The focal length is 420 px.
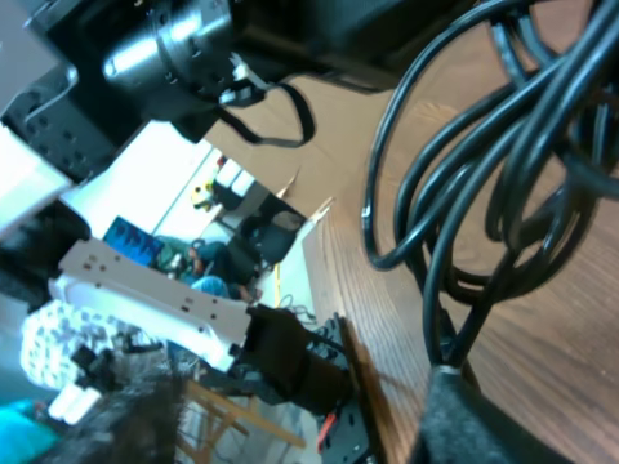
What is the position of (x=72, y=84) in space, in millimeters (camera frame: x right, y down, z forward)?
(-114, -71, 201)

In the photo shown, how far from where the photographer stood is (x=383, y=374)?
1.604 ft

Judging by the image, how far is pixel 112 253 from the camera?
1.401ft

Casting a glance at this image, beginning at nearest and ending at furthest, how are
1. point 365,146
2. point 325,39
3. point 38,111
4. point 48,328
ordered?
point 325,39, point 38,111, point 365,146, point 48,328

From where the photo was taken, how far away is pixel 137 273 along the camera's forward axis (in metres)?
0.428

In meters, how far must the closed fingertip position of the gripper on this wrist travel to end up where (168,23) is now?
0.148

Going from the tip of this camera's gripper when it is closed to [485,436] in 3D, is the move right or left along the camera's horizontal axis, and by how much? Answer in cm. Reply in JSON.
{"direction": "right", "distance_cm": 2.6}

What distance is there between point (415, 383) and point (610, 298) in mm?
200

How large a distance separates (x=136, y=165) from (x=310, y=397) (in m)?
3.663

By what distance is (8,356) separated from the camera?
352.9 cm

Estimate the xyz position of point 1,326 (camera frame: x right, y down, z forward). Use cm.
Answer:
(-259.1, 79.9, 352.0)

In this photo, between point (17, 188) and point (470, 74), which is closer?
point (17, 188)

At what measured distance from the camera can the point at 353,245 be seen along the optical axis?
75.4 centimetres

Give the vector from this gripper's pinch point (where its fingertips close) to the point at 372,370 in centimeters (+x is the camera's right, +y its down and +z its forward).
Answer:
(7.6, 13.4, 41.5)

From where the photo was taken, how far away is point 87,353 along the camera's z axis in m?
1.613

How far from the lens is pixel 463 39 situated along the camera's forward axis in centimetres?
90.2

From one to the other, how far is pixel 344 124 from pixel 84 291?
0.689 meters

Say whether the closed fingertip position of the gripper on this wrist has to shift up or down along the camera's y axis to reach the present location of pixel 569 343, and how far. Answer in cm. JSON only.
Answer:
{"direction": "down", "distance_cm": 5.4}

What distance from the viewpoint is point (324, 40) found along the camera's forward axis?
12.6 centimetres

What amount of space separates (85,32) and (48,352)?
1.858 meters

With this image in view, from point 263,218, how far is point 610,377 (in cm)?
349.8

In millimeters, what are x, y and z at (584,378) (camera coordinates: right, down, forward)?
(202, 107, 304)

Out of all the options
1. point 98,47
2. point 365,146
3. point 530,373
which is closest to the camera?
point 98,47

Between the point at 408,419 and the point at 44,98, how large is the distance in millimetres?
403

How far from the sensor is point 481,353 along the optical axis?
391 millimetres

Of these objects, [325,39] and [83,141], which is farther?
[83,141]
